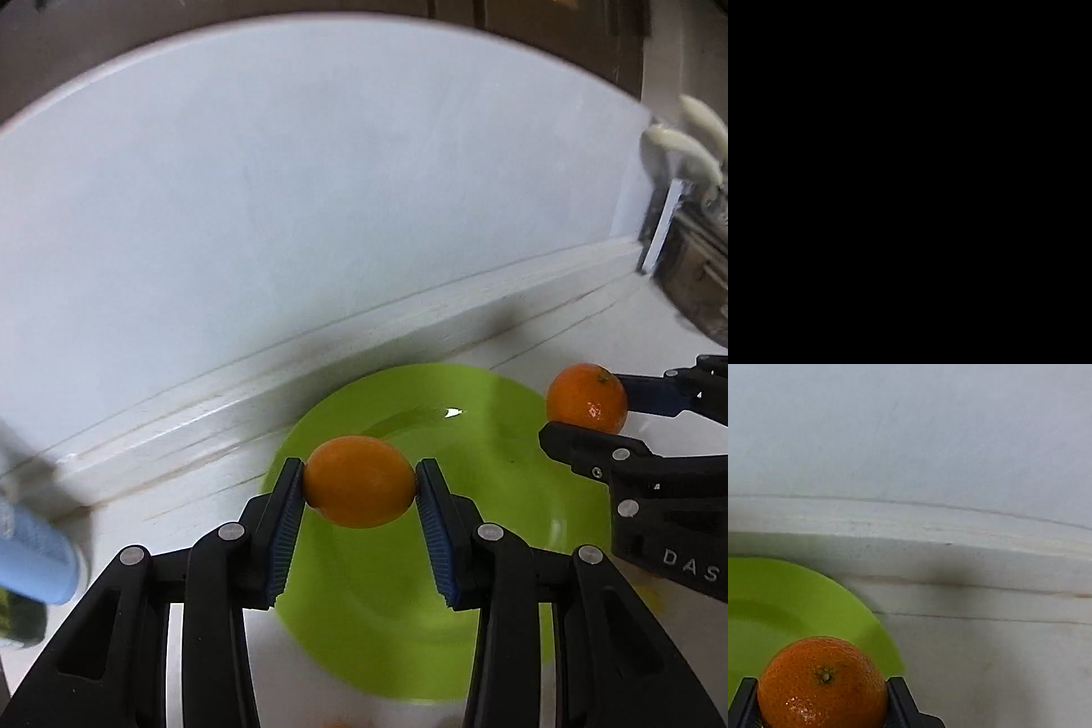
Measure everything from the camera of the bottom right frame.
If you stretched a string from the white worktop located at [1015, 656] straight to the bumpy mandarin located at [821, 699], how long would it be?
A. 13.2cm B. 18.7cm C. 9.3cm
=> B
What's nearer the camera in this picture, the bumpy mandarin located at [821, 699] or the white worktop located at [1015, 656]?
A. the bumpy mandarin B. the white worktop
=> A
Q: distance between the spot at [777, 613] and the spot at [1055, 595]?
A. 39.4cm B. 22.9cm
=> B
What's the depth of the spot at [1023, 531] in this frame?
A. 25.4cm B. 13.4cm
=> A
